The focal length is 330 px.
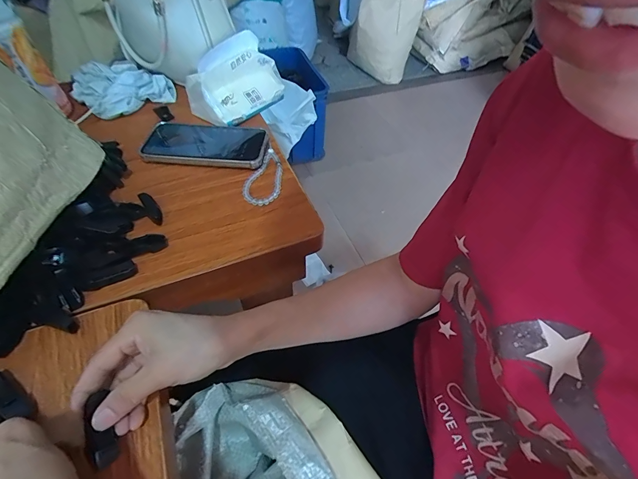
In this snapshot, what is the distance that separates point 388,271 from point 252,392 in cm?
19.6

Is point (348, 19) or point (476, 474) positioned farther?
point (348, 19)

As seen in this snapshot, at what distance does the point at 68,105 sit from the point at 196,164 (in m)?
0.257

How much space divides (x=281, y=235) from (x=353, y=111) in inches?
52.73

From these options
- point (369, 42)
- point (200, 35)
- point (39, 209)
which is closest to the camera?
point (39, 209)

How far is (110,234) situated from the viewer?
14.14 inches

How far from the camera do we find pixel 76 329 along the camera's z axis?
1.011 feet

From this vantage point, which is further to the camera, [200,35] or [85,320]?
[200,35]

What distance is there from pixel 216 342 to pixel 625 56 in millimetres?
263

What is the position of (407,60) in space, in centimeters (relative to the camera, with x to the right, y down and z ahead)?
(47.7, -96.6, 180.9)

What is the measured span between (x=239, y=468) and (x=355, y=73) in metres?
1.862

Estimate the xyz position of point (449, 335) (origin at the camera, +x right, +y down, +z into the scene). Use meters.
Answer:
(0.130, 0.096, 0.334)

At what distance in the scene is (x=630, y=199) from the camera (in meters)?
0.134

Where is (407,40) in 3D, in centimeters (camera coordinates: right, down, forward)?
(44.8, -100.7, 169.3)

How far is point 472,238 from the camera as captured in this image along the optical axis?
240 millimetres

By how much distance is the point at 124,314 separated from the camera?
32.1cm

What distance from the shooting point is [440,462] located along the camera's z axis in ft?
1.003

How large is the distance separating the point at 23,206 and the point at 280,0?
4.575 ft

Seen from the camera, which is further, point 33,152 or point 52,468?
point 33,152

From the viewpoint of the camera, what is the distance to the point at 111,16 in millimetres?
520

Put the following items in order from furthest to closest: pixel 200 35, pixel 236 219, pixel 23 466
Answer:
pixel 200 35 → pixel 236 219 → pixel 23 466

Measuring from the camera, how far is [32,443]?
18.2cm

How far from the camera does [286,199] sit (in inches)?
16.76
